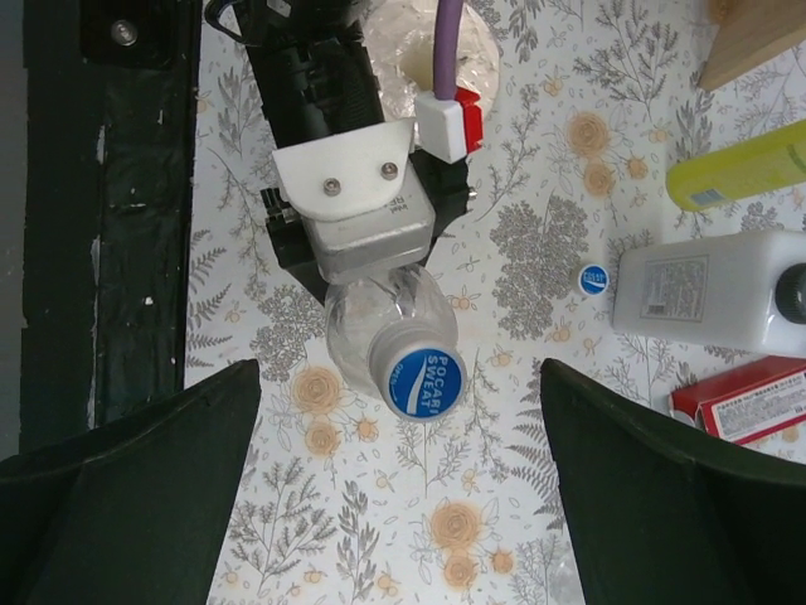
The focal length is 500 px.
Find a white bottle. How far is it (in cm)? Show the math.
Position in the image: (728, 290)
Edge pixels: (709, 238), (709, 343)
Size in pixels = 343 - 238 = 105 px
Real size ≈ 7.1 cm
Depth = focal length × real size / size in pixels = 500 × 7.1 / 105 = 33.8 cm
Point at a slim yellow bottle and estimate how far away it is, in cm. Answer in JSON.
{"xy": [768, 163], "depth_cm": 34.6}
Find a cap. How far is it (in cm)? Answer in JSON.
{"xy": [418, 372], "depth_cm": 16.3}
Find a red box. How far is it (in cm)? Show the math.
Position in the image: (751, 402)
Edge pixels: (732, 369), (758, 438)
Size in pixels = √((758 - 732)² + (438 - 369)²) = 74 px
Real size ≈ 6.3 cm
Depth = focal length × real size / size in pixels = 500 × 6.3 / 74 = 42.6 cm
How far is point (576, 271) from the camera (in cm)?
44.1
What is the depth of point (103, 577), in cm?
7.3
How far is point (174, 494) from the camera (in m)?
0.09
